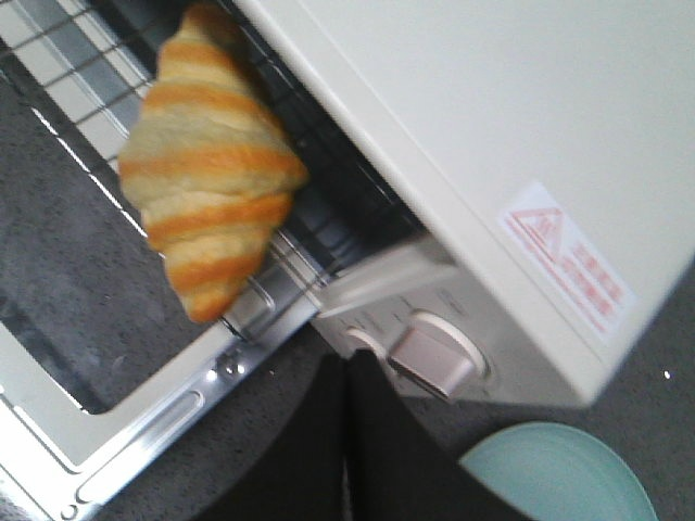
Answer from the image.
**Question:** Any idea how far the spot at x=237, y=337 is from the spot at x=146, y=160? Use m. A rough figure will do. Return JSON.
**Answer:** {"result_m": 0.11}

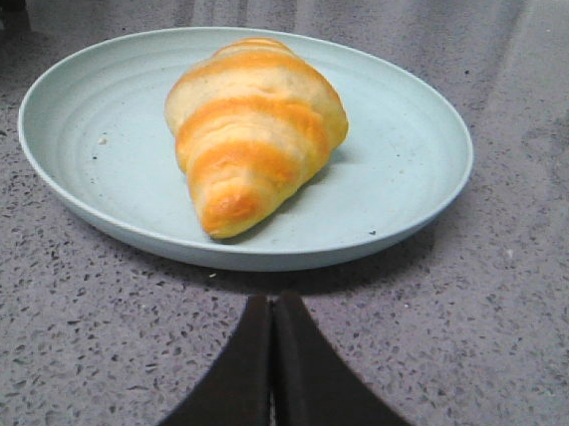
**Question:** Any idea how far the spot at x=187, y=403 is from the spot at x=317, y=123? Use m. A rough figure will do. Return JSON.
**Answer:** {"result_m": 0.15}

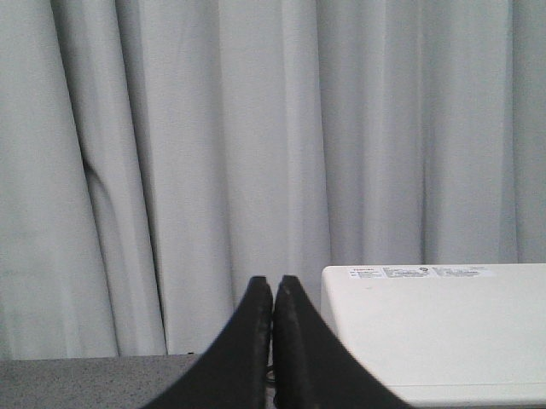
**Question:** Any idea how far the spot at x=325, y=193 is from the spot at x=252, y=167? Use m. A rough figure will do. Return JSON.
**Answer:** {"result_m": 0.11}

